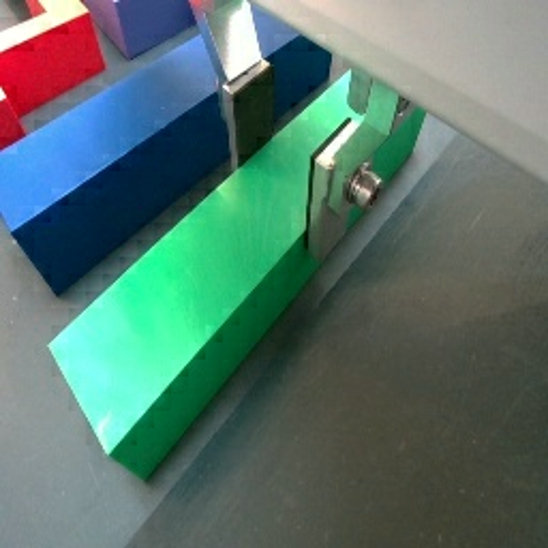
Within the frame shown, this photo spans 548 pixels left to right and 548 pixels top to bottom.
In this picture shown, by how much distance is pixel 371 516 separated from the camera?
6.9 cm

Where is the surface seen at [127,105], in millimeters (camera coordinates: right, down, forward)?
(-67, -60, 159)

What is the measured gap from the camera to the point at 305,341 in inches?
5.21

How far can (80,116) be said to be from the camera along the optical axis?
155 millimetres

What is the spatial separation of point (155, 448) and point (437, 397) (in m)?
0.099

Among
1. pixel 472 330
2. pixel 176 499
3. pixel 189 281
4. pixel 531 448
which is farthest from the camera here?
pixel 189 281

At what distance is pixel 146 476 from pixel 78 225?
0.086 meters

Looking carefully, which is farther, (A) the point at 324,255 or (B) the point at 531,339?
(A) the point at 324,255

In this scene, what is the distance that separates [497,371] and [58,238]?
160 mm

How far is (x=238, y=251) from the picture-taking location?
13.5cm

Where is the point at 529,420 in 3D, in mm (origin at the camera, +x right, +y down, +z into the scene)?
(51, 22, 65)

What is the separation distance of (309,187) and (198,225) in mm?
48

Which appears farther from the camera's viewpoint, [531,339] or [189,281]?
[189,281]

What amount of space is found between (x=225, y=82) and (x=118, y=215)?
0.227 ft

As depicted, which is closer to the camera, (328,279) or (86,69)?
(328,279)

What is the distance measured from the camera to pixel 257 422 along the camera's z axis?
11.2cm

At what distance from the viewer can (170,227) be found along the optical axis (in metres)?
0.173

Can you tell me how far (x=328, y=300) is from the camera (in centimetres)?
14.4

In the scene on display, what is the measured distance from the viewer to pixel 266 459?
9.8cm

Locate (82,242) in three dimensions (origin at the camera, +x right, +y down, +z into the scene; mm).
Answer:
(-85, -11, 153)

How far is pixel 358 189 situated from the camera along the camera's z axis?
0.390ft

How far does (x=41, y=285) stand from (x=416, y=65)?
0.171 metres

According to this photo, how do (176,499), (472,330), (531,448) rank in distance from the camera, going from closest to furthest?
(531,448), (472,330), (176,499)
